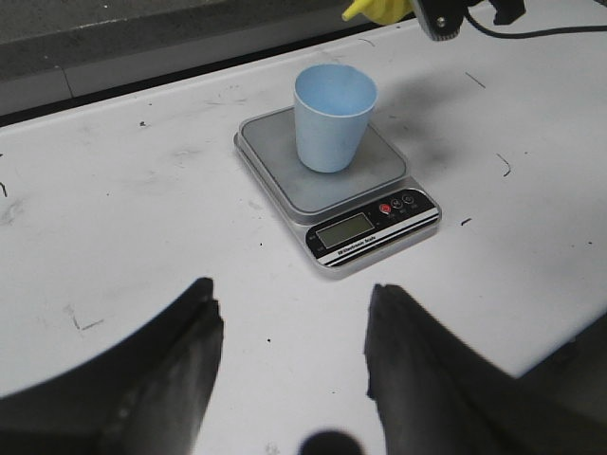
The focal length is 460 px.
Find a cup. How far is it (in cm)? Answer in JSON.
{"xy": [336, 95], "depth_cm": 45.1}
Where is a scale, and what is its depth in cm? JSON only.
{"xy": [355, 215], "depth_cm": 44.7}
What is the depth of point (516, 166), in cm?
54.3
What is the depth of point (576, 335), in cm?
41.2
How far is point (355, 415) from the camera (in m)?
0.35
